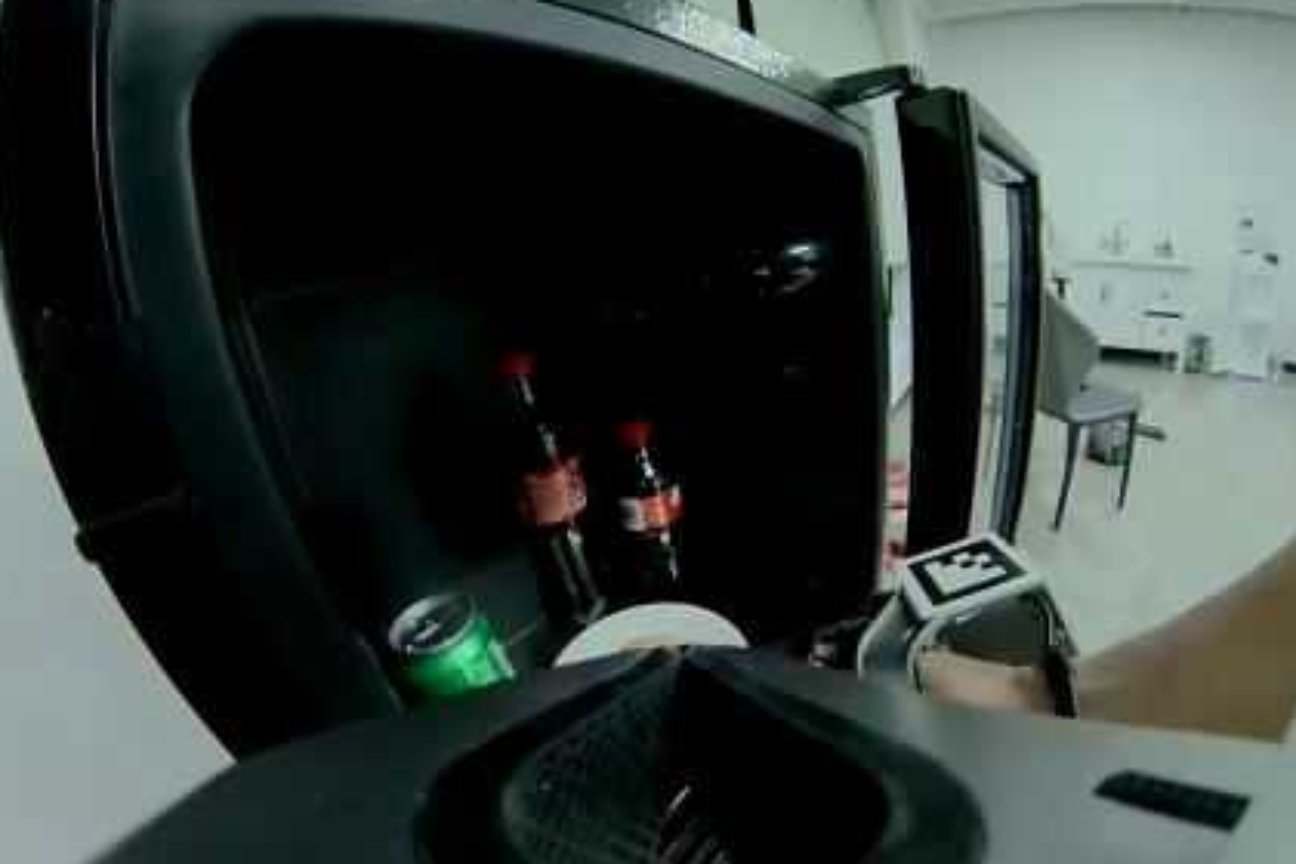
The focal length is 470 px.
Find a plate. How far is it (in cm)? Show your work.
Position in the image: (649, 631)
Edges: (575, 637), (729, 621)
Span in pixels = √((729 - 575)² + (637 - 621)²) = 155 px
Physical span ≈ 13.3 cm
Distance from the camera = focal length · physical span / span in pixels = 470 · 13.3 / 155 = 40.3 cm
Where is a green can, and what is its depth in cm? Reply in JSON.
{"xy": [439, 643], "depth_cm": 24.9}
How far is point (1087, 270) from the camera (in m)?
2.698
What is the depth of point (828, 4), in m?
1.813
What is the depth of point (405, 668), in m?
0.243
